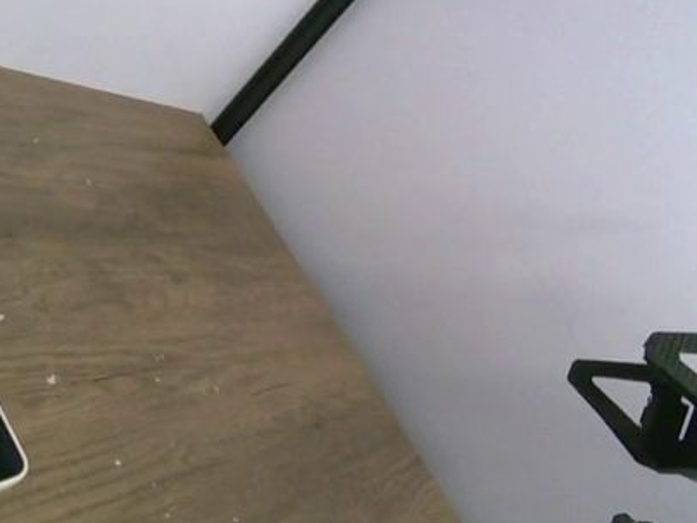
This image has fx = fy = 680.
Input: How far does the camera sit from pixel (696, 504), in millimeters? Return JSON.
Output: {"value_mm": 758}
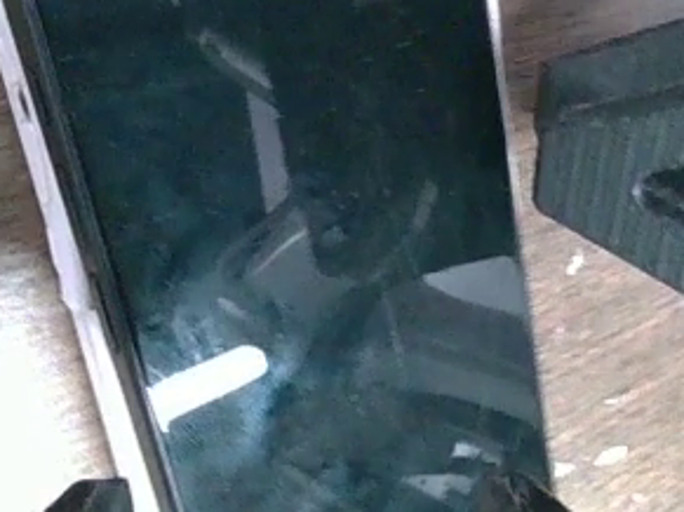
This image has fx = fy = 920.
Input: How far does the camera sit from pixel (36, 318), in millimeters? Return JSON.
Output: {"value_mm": 129}
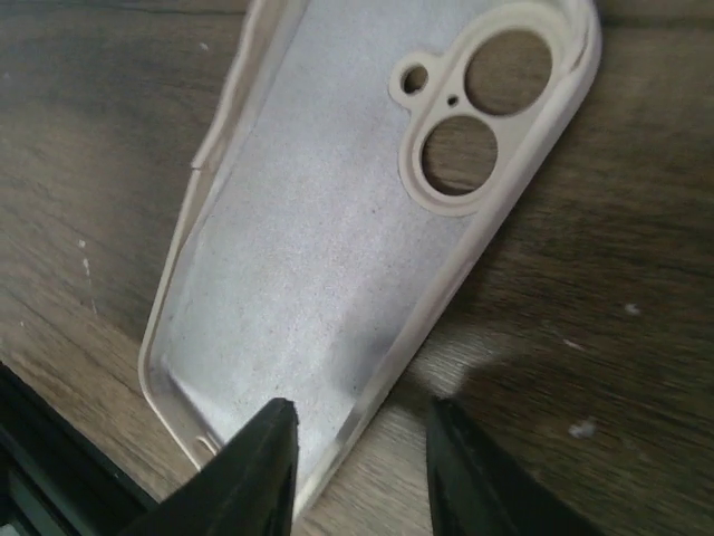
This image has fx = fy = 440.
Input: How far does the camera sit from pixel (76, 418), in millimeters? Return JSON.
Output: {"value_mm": 202}
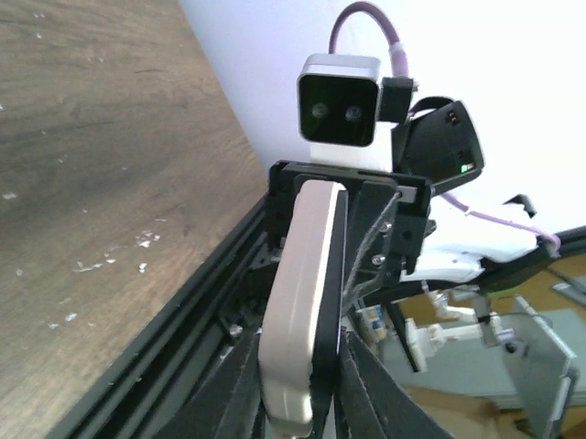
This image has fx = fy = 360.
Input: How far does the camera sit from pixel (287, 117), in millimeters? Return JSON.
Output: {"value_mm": 726}
